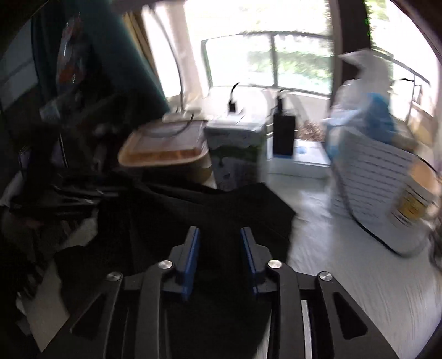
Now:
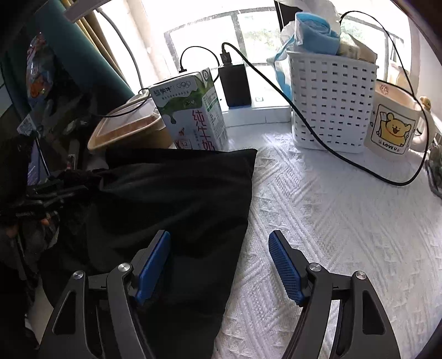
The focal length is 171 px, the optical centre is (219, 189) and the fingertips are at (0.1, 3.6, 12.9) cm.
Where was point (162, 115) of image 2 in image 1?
[212, 155]
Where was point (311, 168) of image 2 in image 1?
[338, 235]
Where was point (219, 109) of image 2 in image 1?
[265, 160]
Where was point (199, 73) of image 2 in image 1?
[261, 130]
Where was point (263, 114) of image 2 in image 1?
[302, 168]
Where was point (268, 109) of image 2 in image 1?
[308, 165]
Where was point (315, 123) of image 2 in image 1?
[353, 196]
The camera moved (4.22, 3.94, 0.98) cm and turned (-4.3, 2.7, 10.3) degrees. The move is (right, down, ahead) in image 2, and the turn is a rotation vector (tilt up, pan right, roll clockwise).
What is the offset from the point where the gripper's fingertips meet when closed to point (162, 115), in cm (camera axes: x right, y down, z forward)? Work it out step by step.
Match in image 1: (212, 155)
Lens distortion: too large to triangulate
Estimated depth ≈ 18.6 cm
Right of the camera ≈ -7.0 cm
Down from the camera ≈ -9.0 cm
Offset = (right, down, depth) - fingertips = (-7.0, -9.0, 18.6) - (0.1, 3.6, 12.9) = (-7.1, -12.6, 5.7) cm
Between the fingers? no
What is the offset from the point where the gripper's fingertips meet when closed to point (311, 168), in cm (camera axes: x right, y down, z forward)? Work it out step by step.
Match in image 1: (338, 235)
Lens distortion: too large to triangulate
Estimated depth ≈ 16.3 cm
Right of the camera ≈ 9.8 cm
Down from the camera ≈ -2.2 cm
Offset = (right, down, depth) - fingertips = (9.8, -2.2, 16.3) - (0.1, 3.6, 12.9) = (9.7, -5.8, 3.4) cm
Between the fingers? no
